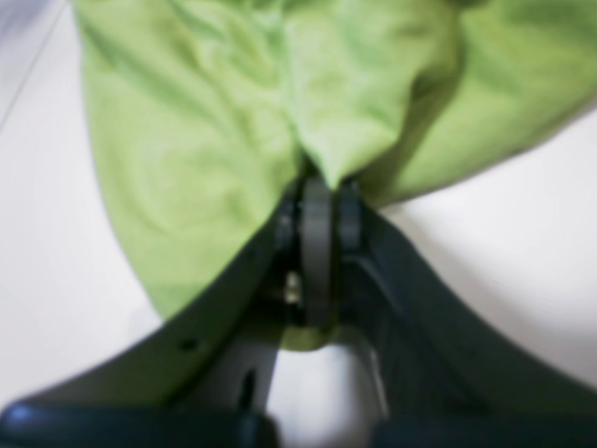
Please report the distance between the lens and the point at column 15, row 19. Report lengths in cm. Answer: 18.7 centimeters.
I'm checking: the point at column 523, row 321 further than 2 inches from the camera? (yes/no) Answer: Yes.
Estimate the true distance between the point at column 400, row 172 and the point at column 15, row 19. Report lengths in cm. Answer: 21.0 centimeters.
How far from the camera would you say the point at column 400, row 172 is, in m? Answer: 0.102 meters.
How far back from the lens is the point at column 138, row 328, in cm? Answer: 14.7 centimeters.
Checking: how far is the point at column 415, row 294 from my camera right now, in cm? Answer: 6.7 centimeters.
